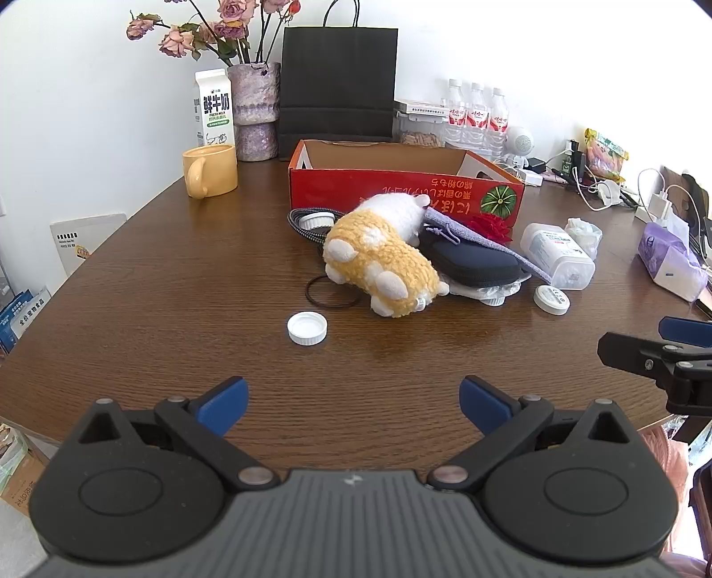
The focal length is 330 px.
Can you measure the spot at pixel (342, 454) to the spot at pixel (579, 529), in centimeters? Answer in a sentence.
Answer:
Between the spot at pixel (342, 454) and the spot at pixel (579, 529), the distance is 15.5 centimeters.
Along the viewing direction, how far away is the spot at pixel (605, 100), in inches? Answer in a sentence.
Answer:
The spot at pixel (605, 100) appears at a camera distance of 26.5 inches.
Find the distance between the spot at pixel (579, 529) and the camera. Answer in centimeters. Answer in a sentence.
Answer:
The spot at pixel (579, 529) appears at a camera distance of 3.6 centimeters.
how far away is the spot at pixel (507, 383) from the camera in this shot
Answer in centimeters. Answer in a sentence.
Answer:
The spot at pixel (507, 383) sits 22.0 centimeters from the camera.
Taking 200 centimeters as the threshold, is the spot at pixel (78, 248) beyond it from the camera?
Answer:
No
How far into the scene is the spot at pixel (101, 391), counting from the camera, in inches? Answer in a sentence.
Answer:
Along the camera's viewing axis, the spot at pixel (101, 391) is 7.4 inches out.
